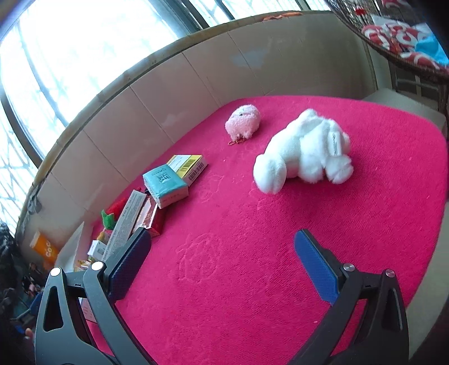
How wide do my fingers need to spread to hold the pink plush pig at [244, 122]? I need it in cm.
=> 6.3
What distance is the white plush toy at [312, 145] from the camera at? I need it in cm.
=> 12.8
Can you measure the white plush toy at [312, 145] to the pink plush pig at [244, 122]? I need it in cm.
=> 16.3
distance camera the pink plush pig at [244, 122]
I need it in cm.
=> 27.1
